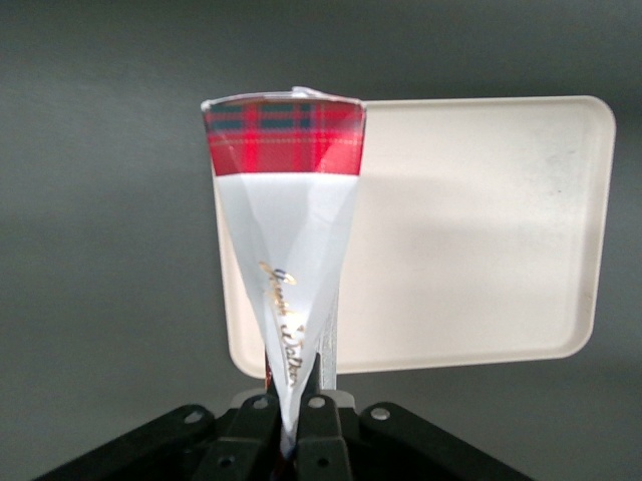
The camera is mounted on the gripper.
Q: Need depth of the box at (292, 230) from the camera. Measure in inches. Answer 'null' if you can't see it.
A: 4.7 in.
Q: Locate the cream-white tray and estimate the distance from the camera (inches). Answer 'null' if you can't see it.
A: (482, 230), 15.3 in
